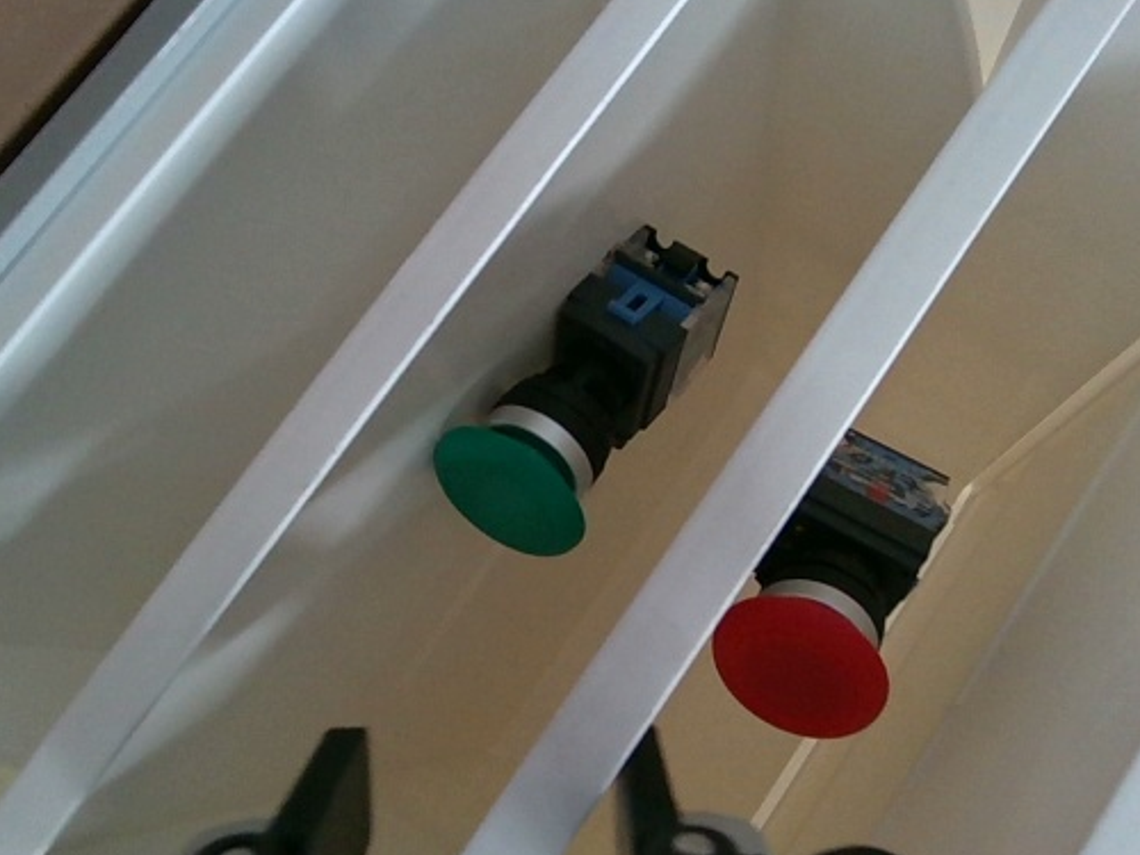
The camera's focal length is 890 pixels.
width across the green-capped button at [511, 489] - 0.04 m
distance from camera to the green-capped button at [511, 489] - 0.19 m
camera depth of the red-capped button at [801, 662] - 0.19 m
